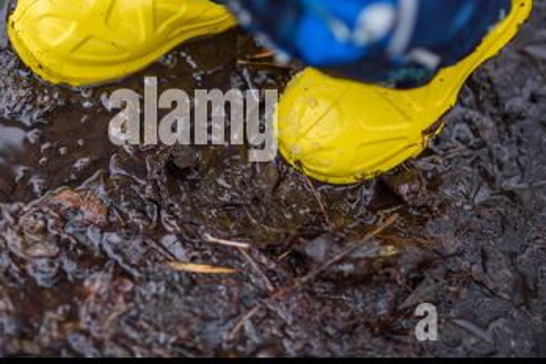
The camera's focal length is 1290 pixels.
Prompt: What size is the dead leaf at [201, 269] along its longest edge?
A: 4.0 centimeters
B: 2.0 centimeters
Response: A

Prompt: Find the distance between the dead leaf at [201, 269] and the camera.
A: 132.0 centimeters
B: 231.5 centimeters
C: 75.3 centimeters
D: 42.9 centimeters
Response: C

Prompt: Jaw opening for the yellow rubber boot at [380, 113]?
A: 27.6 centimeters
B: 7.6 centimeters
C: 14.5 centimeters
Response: B

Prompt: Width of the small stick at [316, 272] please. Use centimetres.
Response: 0.4 centimeters

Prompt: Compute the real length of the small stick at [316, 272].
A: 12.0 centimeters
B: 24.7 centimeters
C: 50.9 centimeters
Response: A

